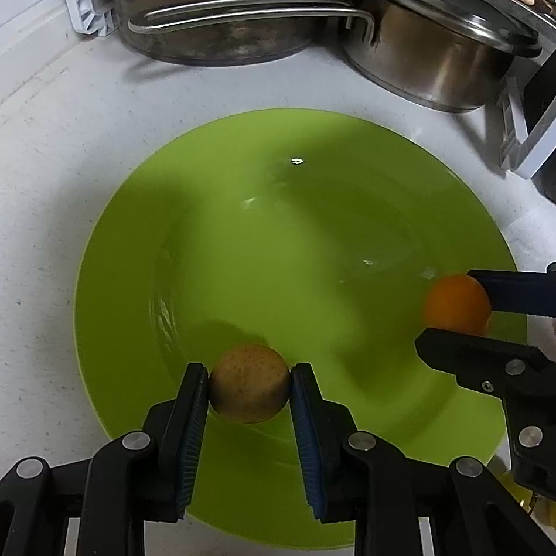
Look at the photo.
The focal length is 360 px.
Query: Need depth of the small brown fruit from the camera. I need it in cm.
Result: 11.0 centimeters
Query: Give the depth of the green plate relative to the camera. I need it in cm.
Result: 19.0 centimeters
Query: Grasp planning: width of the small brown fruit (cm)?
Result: 2.6 centimeters
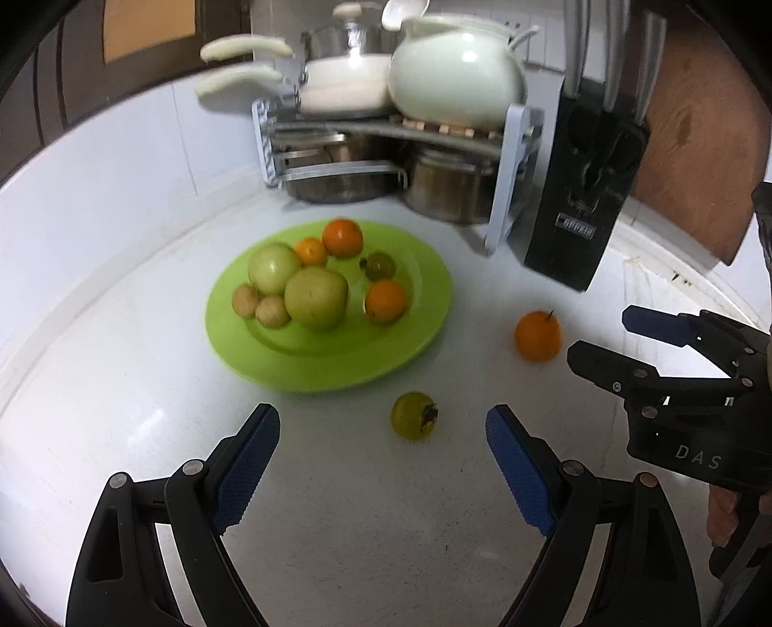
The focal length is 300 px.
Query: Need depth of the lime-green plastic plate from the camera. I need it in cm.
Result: 21.4 centimeters
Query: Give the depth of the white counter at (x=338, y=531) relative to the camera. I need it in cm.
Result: 14.0 centimeters
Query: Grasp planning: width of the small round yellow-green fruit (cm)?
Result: 2.7 centimeters
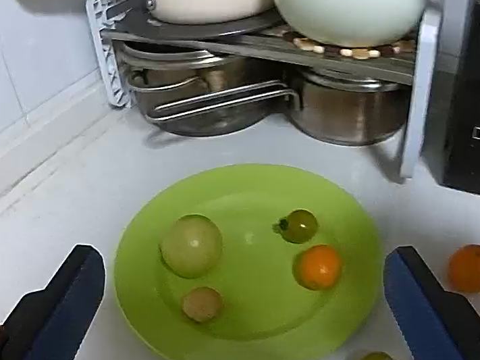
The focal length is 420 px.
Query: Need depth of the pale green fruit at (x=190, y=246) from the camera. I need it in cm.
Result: 30.9 centimeters
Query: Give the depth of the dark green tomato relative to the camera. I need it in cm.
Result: 34.1 centimeters
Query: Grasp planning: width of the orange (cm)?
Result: 3.9 centimeters
